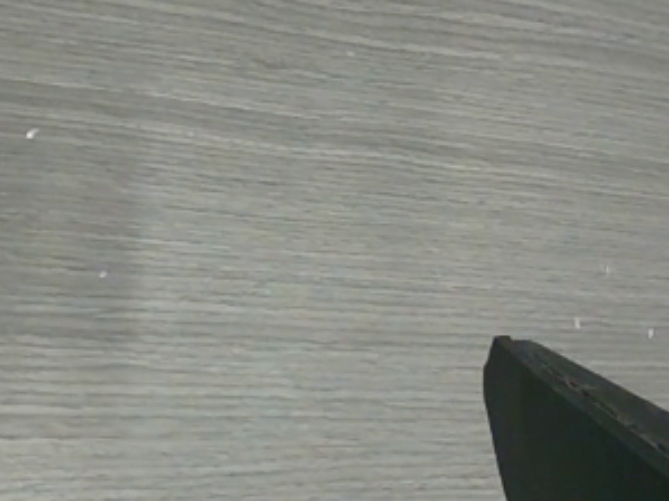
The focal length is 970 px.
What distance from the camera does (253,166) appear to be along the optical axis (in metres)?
0.298

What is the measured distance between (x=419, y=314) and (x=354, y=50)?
90mm

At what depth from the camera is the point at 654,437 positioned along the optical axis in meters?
0.102

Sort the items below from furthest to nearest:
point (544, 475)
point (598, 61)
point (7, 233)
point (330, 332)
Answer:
point (598, 61) > point (330, 332) > point (7, 233) > point (544, 475)

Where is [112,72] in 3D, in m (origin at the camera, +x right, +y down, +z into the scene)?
(-0.065, -0.052, 0.275)

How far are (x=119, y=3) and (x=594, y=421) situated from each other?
0.209 m

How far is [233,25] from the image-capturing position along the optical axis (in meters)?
0.291

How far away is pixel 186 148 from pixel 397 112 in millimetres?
73

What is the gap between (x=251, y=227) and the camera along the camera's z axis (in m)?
0.299

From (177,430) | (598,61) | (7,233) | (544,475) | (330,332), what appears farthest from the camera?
(598,61)

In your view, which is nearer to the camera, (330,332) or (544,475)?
(544,475)

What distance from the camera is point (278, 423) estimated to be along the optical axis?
30.8 centimetres

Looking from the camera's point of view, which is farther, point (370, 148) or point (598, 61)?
point (598, 61)

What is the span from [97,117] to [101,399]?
0.083 metres

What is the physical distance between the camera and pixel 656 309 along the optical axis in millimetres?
376

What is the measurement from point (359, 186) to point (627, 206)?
11.1cm

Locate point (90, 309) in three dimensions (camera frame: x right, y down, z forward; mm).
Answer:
(-72, 17, 277)

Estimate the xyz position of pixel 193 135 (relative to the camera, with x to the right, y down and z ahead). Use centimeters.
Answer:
(-4.3, -3.5, 28.8)

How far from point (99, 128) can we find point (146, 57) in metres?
0.026

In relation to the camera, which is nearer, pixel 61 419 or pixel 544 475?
pixel 544 475

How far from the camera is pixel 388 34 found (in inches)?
12.43

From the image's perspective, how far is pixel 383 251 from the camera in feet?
1.054

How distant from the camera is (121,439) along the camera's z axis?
0.285 metres
